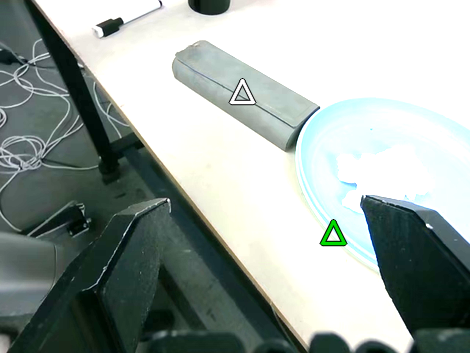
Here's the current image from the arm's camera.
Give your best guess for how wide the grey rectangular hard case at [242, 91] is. About 54 millimeters.
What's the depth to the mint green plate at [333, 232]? About 208 millimeters.
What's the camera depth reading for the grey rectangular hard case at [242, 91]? About 273 millimeters.
